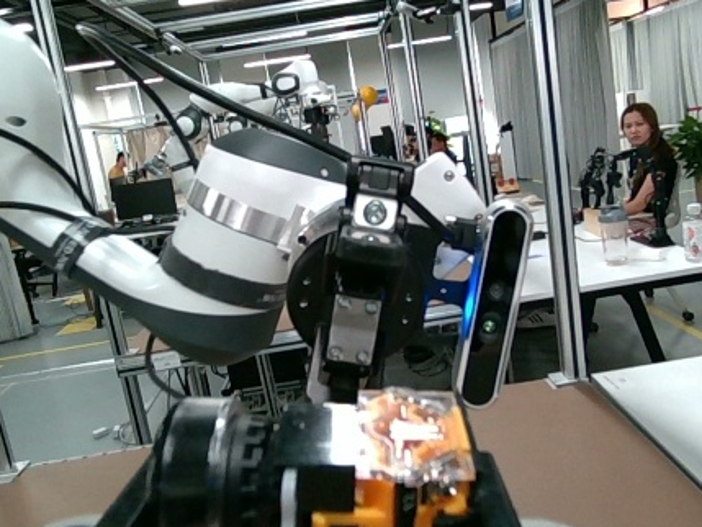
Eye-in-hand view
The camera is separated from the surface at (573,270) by 131.0 centimeters.
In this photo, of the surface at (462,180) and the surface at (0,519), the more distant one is the surface at (0,519).
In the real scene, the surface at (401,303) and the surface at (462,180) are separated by 9.3 centimeters, point to point.
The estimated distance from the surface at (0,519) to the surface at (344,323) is 103.0 centimeters.
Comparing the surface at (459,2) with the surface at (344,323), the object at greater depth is the surface at (459,2).
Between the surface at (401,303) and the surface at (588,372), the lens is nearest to the surface at (401,303).
